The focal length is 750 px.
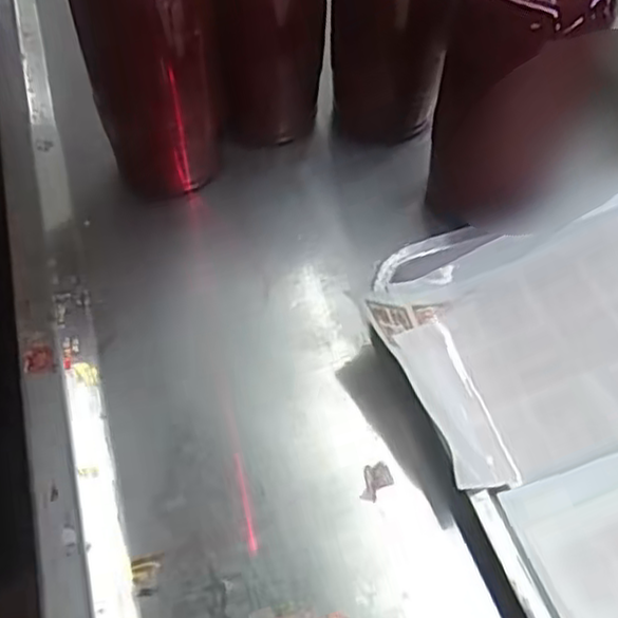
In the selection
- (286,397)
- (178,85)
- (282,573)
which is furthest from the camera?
(178,85)

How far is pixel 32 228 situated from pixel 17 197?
34 millimetres

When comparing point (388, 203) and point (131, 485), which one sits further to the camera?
point (388, 203)

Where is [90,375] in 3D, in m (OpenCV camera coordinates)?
(-0.126, 0.038, 0.431)

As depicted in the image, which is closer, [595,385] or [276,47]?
[595,385]

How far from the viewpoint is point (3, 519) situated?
22.75 inches

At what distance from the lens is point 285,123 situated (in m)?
0.548

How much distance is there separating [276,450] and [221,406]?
4.1 cm

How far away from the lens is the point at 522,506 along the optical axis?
38.2 cm

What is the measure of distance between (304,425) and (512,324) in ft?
0.456

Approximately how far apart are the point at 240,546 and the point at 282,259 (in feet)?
0.673

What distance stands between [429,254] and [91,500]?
0.239 meters

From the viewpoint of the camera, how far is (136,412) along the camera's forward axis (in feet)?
1.370

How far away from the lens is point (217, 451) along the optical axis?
1.325 feet

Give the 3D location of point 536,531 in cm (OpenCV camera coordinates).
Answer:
(10.9, 10.6, 37.4)

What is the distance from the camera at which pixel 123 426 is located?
413 mm

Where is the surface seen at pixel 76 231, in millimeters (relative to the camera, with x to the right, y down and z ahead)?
(-157, -52, 498)

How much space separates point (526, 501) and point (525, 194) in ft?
0.650

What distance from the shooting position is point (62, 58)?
3.312 ft

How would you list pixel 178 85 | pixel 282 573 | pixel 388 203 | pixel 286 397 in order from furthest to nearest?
pixel 388 203 > pixel 178 85 > pixel 286 397 > pixel 282 573

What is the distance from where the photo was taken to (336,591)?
1.183ft

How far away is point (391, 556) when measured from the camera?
1.213 feet

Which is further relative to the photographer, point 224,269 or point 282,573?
point 224,269
